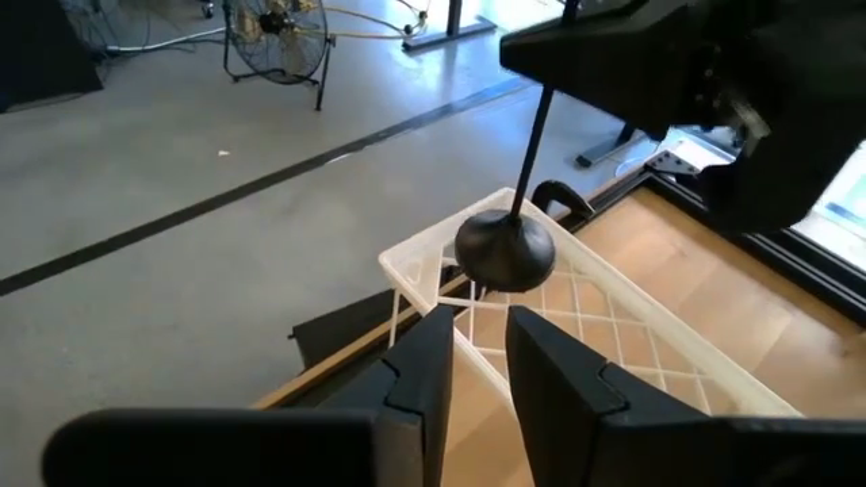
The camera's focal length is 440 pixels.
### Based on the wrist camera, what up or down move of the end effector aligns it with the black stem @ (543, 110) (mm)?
It's 45 millimeters up.

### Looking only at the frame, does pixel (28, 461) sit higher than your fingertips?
No.

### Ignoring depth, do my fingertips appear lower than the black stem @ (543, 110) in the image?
Yes.

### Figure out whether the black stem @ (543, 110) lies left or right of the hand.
Looks like right.

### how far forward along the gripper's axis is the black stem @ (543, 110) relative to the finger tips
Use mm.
134 millimeters more.

